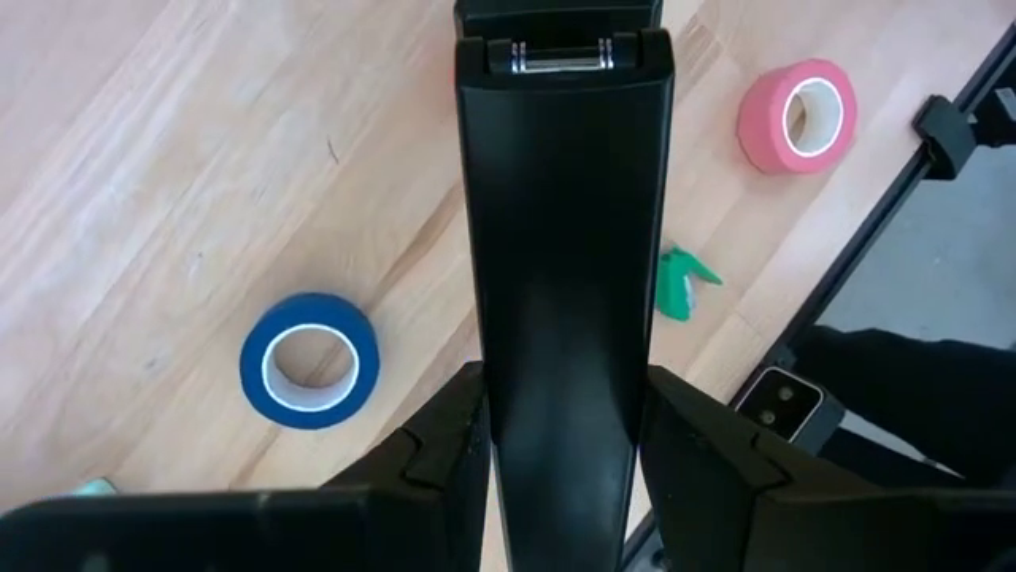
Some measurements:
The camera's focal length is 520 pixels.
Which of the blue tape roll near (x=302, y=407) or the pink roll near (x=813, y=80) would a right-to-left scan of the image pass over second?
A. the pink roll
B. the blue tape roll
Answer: B
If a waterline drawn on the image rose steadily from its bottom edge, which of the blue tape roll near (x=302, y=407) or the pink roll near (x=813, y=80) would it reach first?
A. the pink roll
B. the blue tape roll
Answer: B
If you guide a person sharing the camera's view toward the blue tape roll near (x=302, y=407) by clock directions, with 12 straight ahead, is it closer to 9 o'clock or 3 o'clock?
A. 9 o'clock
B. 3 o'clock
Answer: A
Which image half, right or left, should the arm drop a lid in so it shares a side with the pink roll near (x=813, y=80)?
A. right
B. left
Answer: A
